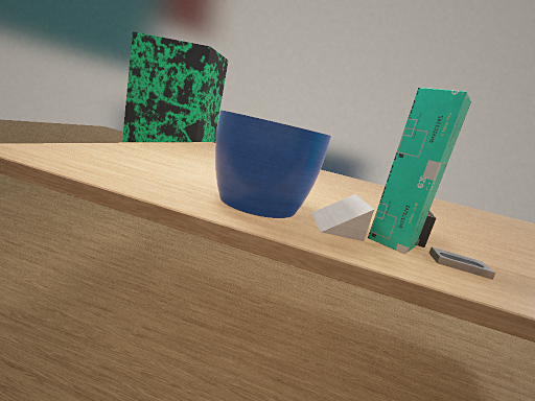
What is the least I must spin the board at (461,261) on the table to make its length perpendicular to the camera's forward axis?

14 degrees

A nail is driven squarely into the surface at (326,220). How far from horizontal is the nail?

52 degrees

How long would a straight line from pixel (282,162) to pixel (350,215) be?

15.0 centimetres

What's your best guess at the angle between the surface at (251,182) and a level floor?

77 degrees

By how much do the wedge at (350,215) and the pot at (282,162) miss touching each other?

3.3 centimetres

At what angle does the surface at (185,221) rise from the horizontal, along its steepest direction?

90 degrees

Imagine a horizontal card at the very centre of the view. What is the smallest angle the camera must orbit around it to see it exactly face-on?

76 degrees

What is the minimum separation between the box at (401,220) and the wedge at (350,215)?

1.4 centimetres

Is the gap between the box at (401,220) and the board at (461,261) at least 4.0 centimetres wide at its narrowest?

no

